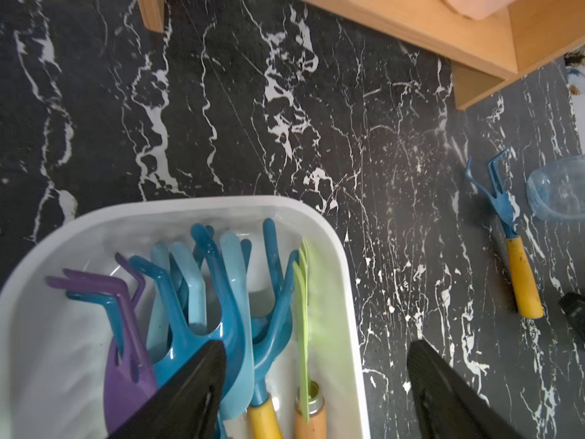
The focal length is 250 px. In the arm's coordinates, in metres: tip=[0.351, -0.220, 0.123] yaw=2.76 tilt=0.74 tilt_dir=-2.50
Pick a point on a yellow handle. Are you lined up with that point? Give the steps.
Yellow handle: pixel (529, 304)
Spot straight below the gripper: (273, 315)
Gap right in the picture: about 0.332 m
Gap up in the picture: about -0.025 m, after correcting for the viewing angle (in raw pixels, the point is above the landing spot)
Picture right, in the arm's axes = (cos(yaw), sin(yaw)) = (cos(2.76), sin(2.76)) = (-0.928, 0.372)
Picture up, in the arm's axes = (-sin(yaw), cos(yaw)) = (-0.372, -0.928)
Move = gap right * picture right + gap up * picture up = 0.332 * (-0.928, 0.372) + (-0.025) * (-0.372, -0.928) = (-0.299, 0.147) m
Goal = tip + move = (0.351, -0.220) + (-0.299, 0.147) = (0.052, -0.073) m
Length of the move = sqrt((-0.299)^2 + 0.147^2) = 0.333 m
Lined up (within 0.02 m)? 0.333 >= 0.02, so no
